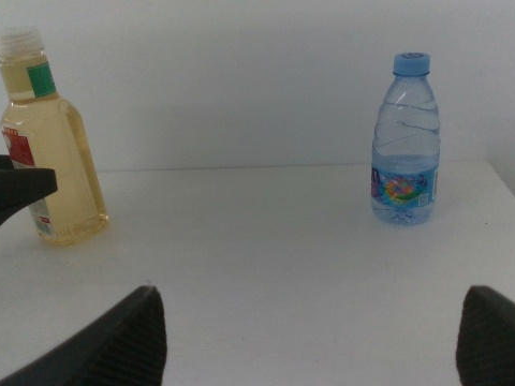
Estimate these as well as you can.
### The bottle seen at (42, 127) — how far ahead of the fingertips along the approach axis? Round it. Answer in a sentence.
The approach depth from the fingertips to the bottle seen at (42, 127) is about 13 inches.

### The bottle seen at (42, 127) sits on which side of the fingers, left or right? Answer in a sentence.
Measured against the claw, the bottle seen at (42, 127) lies left.

